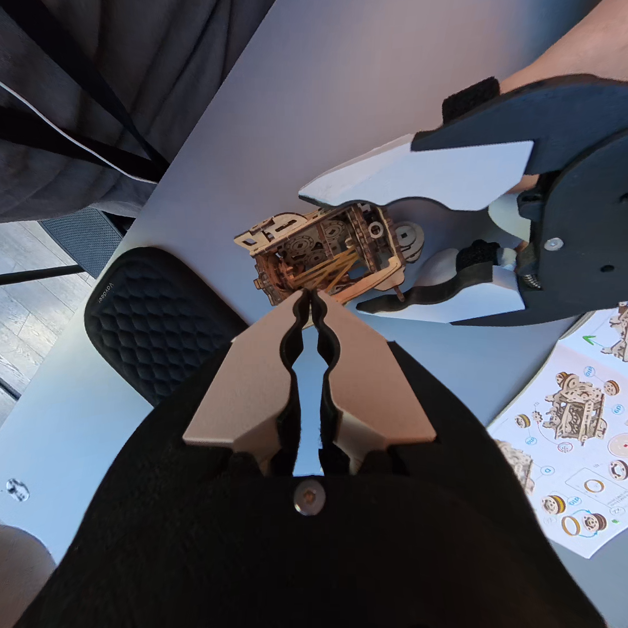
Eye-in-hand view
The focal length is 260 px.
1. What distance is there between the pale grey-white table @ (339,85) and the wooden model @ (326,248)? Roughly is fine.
13cm
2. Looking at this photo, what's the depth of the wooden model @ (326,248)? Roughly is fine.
16cm
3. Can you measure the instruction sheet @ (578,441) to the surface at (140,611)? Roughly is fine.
30cm
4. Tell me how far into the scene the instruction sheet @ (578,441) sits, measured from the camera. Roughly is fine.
21cm
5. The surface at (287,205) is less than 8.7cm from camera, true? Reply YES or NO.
NO
